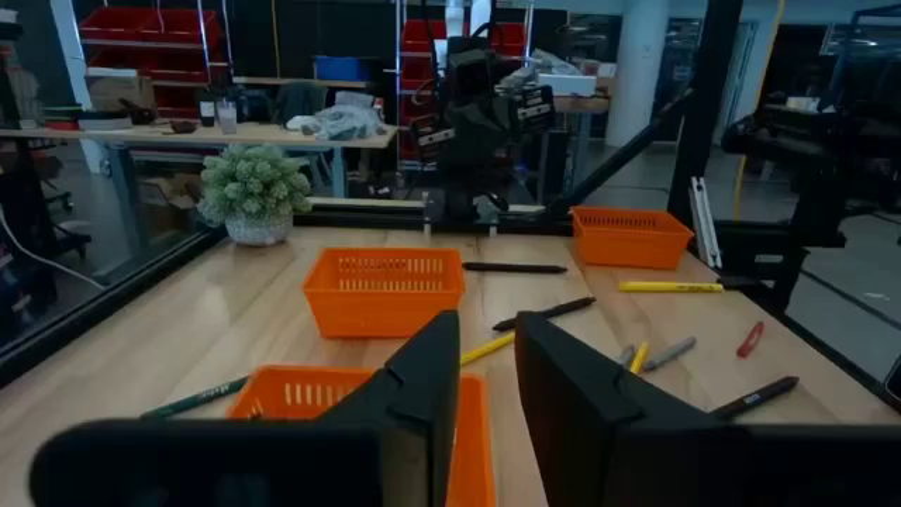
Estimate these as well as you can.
If this photo were flipped horizontally, which side would the black pen located at (775, 389) be on, right or left?
=> left
On a centred gripper, which side is a bumper pad against the black pen located at (775, 389) least needed, right or left?
=> left
